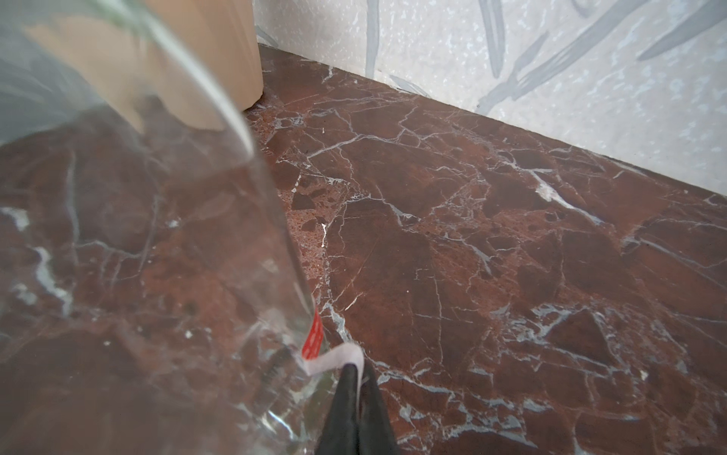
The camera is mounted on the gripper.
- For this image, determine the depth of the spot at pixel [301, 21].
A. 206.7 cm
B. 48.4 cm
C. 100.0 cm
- B
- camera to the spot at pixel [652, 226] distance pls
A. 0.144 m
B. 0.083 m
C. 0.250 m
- C
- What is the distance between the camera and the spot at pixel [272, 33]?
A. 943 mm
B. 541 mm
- B
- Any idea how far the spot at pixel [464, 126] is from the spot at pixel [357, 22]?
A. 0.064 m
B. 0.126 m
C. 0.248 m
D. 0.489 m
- C
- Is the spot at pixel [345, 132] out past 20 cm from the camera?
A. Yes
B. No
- A
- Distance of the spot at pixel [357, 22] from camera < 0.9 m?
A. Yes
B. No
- A
